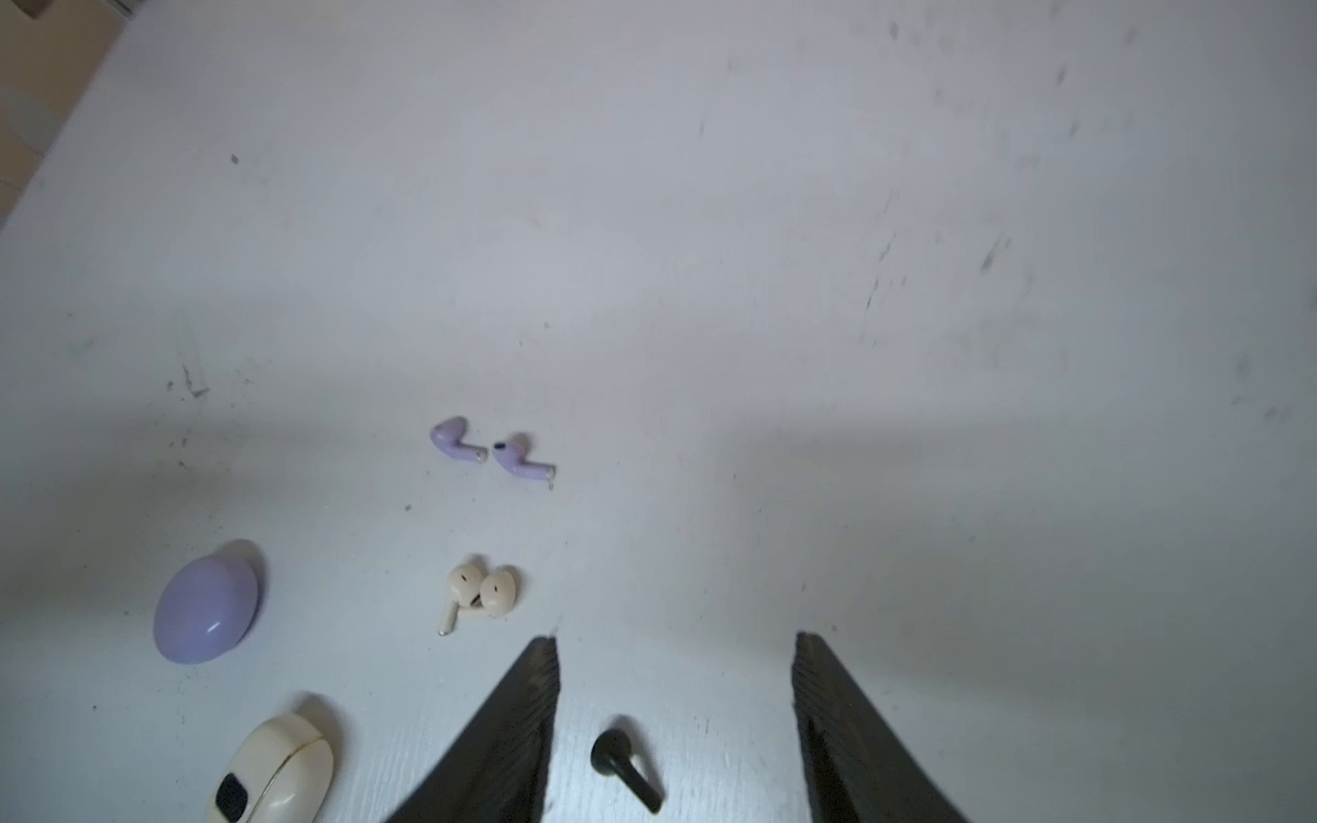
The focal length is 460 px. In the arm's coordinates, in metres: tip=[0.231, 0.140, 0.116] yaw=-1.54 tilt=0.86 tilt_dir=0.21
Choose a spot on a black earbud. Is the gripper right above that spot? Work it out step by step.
Black earbud: at (610, 756)
Spot straight below the gripper: (724, 625)
Error right in the picture ≈ -0.046 m
Error up in the picture ≈ -0.044 m
Picture right, in the arm's axes = (cos(yaw), sin(yaw)) = (cos(-1.54), sin(-1.54)) = (0.031, -1.000)
Picture up, in the arm's axes = (-sin(yaw), cos(yaw)) = (1.000, 0.031)
Move = error right × picture right + error up × picture up = -0.046 × (0.031, -1.000) + (-0.044) × (1.000, 0.031) = (-0.045, 0.045) m
Target = tip + move = (0.231, 0.140) + (-0.045, 0.045) = (0.186, 0.185) m
Length of the move = √((-0.045)² + 0.045²) = 0.064 m
Lined up (within 0.02 m)? 0.064 ≥ 0.02, so no
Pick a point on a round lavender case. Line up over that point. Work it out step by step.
Round lavender case: at (208, 598)
Spot straight below the gripper: (724, 625)
Error right in the picture ≈ -0.259 m
Error up in the picture ≈ 0.012 m
Picture right, in the arm's axes = (cos(yaw), sin(yaw)) = (cos(-1.54), sin(-1.54)) = (0.031, -1.000)
Picture up, in the arm's axes = (-sin(yaw), cos(yaw)) = (1.000, 0.031)
Move = error right × picture right + error up × picture up = -0.259 × (0.031, -1.000) + 0.012 × (1.000, 0.031) = (0.004, 0.259) m
Target = tip + move = (0.231, 0.140) + (0.004, 0.259) = (0.235, 0.399) m
Length of the move = √(0.004² + 0.259²) = 0.259 m
Lined up to begin with (within 0.02 m)? 0.259 ≥ 0.02, so no
